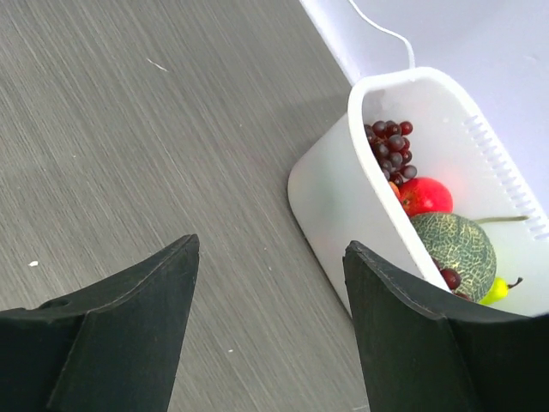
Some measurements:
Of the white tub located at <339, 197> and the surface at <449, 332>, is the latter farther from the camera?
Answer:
no
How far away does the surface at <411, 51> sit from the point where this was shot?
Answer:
The depth is 52.7 centimetres.
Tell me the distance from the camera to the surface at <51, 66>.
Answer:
It's about 30.8 centimetres away.
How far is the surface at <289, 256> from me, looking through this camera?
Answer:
37.5 centimetres from the camera.
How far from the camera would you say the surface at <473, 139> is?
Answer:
Depth: 44.5 centimetres.
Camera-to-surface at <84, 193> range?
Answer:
28.4 centimetres.
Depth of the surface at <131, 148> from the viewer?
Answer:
32.1 centimetres from the camera.
